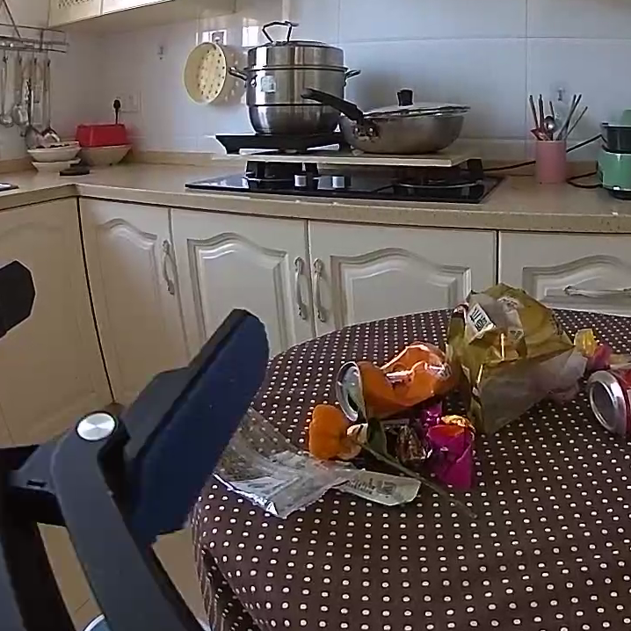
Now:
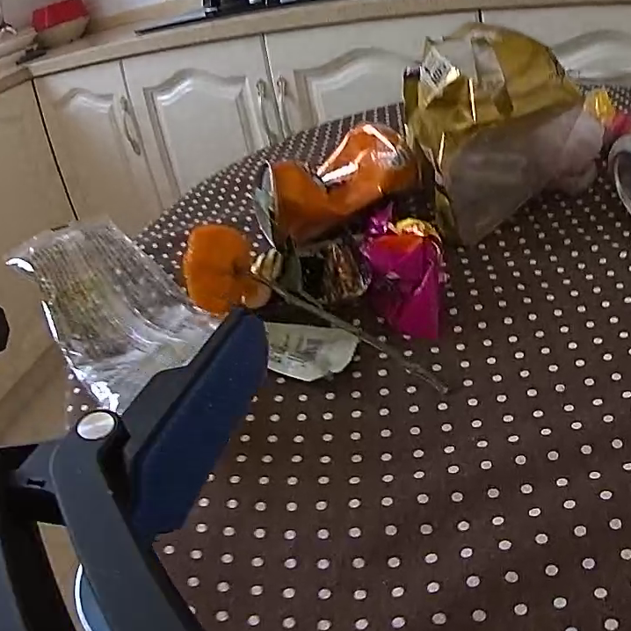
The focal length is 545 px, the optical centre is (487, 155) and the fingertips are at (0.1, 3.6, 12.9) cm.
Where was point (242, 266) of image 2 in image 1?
[345, 434]
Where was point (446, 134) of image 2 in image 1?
[483, 366]
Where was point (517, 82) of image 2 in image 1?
[531, 336]
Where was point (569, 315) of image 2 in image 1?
[552, 480]
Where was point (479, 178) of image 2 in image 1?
[501, 392]
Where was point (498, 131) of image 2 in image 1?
[516, 365]
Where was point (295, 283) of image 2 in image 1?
[381, 447]
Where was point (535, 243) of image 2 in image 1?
[533, 435]
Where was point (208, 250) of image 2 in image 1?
[325, 422]
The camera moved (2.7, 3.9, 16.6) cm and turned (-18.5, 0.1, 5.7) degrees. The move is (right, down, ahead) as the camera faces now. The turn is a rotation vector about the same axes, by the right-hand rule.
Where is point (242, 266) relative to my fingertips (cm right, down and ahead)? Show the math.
Match in image 1: (345, 434)
Lens distortion: significant, but it mostly cancels in the depth
With the camera's turn undone = (345, 434) rotated by (18.5, -0.1, -5.7) degrees = (376, 249)
Parallax in x = 376 - 242 = 134 px
Pixels from centre = 376 - 487 = -111 px
Depth = (focal length * move right - pixels from centre * move ahead) / parallax = (545 * 2.7 - (-111) * 16.6) / 134 = (1471.5 - (-1842.6)) / 134 = 3314.1 / 134 = 24.7 cm
Right of the camera ≈ -12.2 cm
Down from the camera ≈ 5.6 cm
From the fingertips = (right, down, depth) - fingertips = (-12.2, 5.6, 24.7) - (0.1, 3.6, 12.9) = (-12.3, 2.0, 11.8) cm
Between the fingers? no
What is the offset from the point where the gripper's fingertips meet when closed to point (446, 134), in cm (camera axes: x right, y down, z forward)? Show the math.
Match in image 1: (483, 366)
Lens distortion: small
With the camera's turn undone = (483, 366) rotated by (18.5, -0.1, -5.7) degrees = (493, 180)
Parallax in x = 493 - 446 = 47 px
Pixels from centre = 493 - 487 = 6 px
Depth = (focal length * move right - pixels from centre * move ahead) / parallax = (545 * 2.7 - 6 * 16.6) / 47 = (1471.5 - 99.6) / 47 = 1371.9 / 47 = 29.2 cm
Right of the camera = (x - centre x) * depth / focal length = (446 - 487) * 29.2 / 545 = -2.2 cm
Down from the camera = (y - centre y) * depth / focal length = (134 - 155) * 29.2 / 545 = -1.1 cm
From the fingertips = (right, down, depth) - fingertips = (-2.2, -1.1, 29.2) - (0.1, 3.6, 12.9) = (-2.3, -4.7, 16.3) cm
Between the fingers? no
